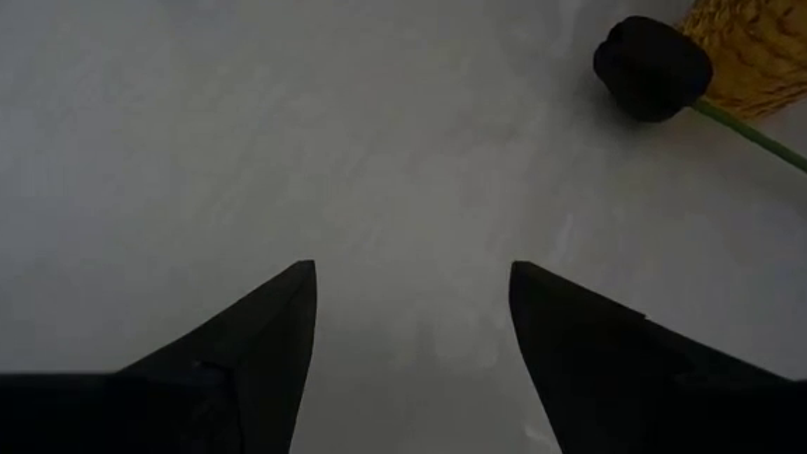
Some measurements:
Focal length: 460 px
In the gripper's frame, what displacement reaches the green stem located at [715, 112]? right: 136 mm, then up: 27 mm, then forward: 100 mm
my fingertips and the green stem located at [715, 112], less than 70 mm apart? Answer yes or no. no
